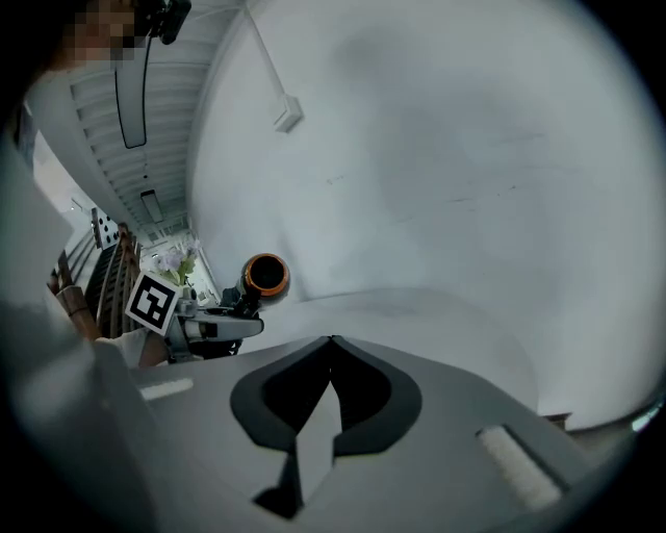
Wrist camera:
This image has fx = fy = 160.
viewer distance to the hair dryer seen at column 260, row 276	220 mm
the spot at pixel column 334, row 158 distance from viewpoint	364 mm
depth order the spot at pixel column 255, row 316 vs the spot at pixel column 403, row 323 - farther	the spot at pixel column 403, row 323
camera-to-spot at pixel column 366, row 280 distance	461 mm
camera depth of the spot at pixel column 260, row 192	613 mm
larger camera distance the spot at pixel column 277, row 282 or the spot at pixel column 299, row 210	the spot at pixel column 299, row 210
